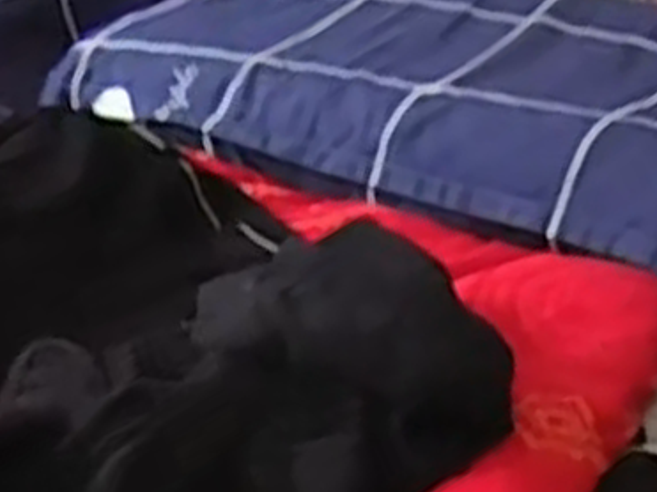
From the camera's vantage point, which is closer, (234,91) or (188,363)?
(188,363)

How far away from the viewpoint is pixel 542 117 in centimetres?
104.9

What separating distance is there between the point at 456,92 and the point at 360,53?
104mm

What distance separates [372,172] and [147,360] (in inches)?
12.38

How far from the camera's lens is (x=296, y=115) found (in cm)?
111.1

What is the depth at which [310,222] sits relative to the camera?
104.6 cm

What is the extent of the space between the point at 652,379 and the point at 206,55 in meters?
0.498

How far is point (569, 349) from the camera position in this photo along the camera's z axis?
33.86 inches

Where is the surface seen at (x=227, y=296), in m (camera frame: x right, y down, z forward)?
(-0.061, 0.031, 0.852)

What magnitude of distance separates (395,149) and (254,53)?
6.68 inches

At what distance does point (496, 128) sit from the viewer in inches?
41.37

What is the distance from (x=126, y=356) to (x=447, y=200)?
31.2 cm

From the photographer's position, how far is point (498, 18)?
119.1cm

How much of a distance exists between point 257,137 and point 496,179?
0.208 metres

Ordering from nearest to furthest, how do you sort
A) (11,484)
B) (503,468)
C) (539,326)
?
(11,484)
(503,468)
(539,326)

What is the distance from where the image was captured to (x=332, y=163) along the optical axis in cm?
108.2

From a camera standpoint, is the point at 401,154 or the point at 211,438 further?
the point at 401,154

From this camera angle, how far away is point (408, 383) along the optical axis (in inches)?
30.92

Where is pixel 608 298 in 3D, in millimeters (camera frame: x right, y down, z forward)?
(177, 33, 877)

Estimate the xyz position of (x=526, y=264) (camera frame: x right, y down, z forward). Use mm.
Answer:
(133, 12, 936)

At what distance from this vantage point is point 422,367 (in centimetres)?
78.7

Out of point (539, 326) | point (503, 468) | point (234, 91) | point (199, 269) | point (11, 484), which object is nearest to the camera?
point (11, 484)

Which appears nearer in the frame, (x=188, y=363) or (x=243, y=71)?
(x=188, y=363)
